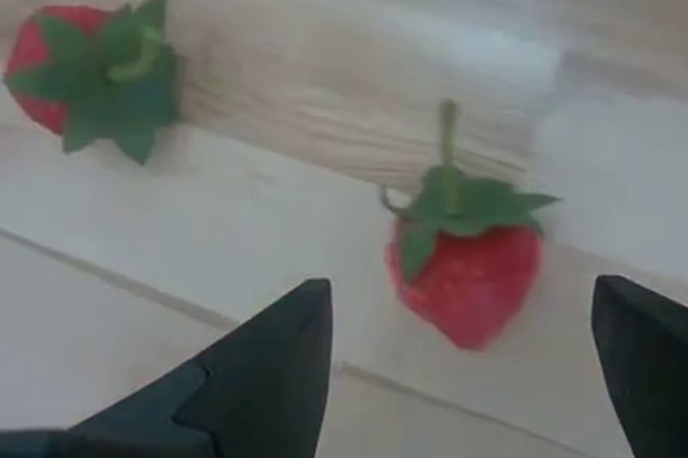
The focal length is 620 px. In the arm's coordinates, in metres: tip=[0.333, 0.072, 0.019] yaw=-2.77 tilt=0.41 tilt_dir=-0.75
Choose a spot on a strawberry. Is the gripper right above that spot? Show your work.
Strawberry: at (464, 249)
Going straight down, the gripper lands at: (476, 280)
Gap right in the picture ≈ -0.003 m
Gap up in the picture ≈ 0.006 m
Picture right, in the arm's axes = (cos(yaw), sin(yaw)) = (cos(-2.77), sin(-2.77)) = (-0.932, -0.363)
Picture up, in the arm's axes = (-sin(yaw), cos(yaw)) = (0.363, -0.932)
Move = gap right · picture right + gap up · picture up = -0.003 · (-0.932, -0.363) + 0.006 · (0.363, -0.932) = (0.005, -0.005) m
Goal = tip + move = (0.333, 0.072) + (0.005, -0.005) = (0.338, 0.067) m
Distance to move = √(0.005² + (-0.005)²) = 0.007 m
Lined up (within 0.02 m)? 0.007 < 0.02, so yes
